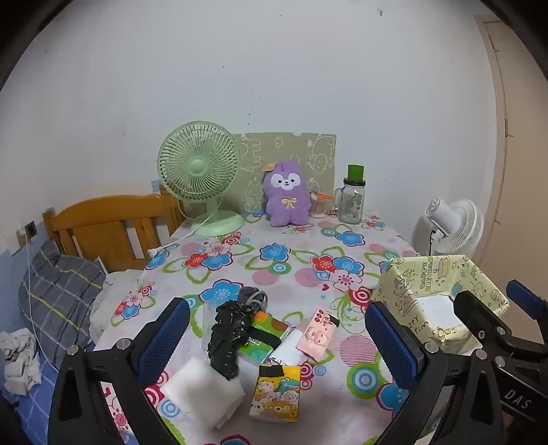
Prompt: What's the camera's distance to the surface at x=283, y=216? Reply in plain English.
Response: That's 24.9 inches.

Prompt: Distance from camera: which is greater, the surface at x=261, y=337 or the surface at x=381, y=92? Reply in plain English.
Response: I think the surface at x=381, y=92.

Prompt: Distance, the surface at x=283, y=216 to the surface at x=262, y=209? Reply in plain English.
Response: Somewhere around 6.4 inches.

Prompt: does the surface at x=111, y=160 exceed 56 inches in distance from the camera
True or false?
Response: false

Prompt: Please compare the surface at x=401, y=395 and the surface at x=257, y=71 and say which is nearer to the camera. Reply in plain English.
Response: The surface at x=401, y=395 sits closer.

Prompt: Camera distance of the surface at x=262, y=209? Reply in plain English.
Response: That's 30.4 inches.

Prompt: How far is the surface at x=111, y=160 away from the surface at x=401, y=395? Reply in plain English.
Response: I'd say 42.1 inches.

